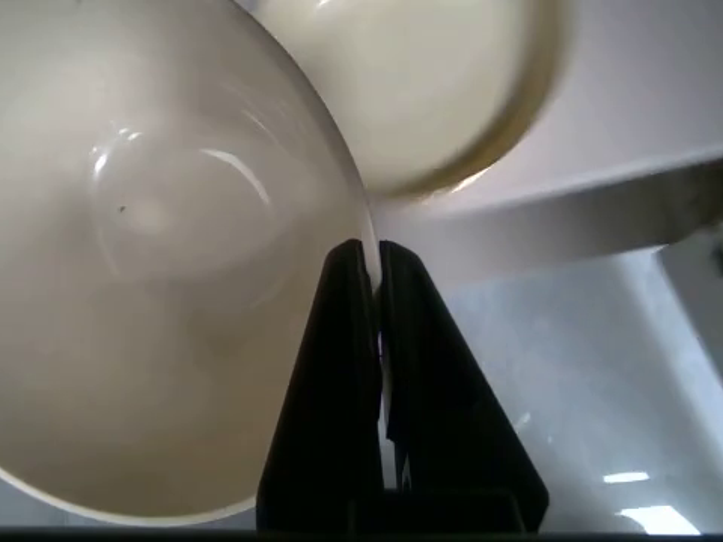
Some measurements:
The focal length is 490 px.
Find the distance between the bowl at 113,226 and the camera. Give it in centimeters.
The bowl at 113,226 has a depth from the camera of 16.9 centimeters.
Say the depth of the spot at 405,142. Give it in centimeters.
Along the camera's viewing axis, the spot at 405,142 is 24.3 centimeters out.
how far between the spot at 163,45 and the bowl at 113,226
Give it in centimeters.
The spot at 163,45 and the bowl at 113,226 are 6.6 centimeters apart.
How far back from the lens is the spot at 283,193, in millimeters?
In camera coordinates, the spot at 283,193 has a depth of 155 millimeters.
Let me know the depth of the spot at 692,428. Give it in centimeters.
Measured from the camera, the spot at 692,428 is 54.6 centimeters away.
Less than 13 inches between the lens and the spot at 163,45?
yes
